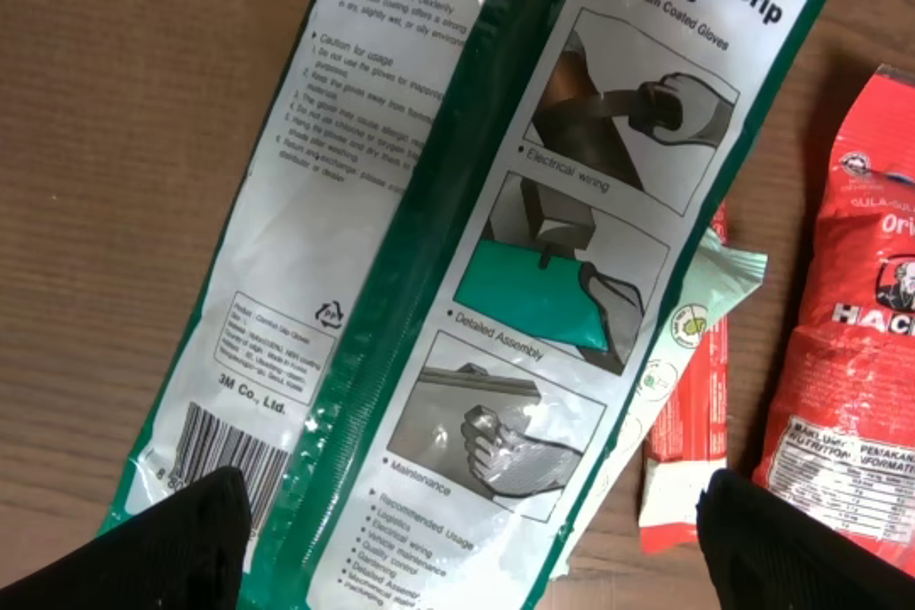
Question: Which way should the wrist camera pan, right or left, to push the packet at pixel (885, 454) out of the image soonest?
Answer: left

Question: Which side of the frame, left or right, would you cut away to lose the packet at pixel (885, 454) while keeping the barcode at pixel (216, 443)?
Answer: right

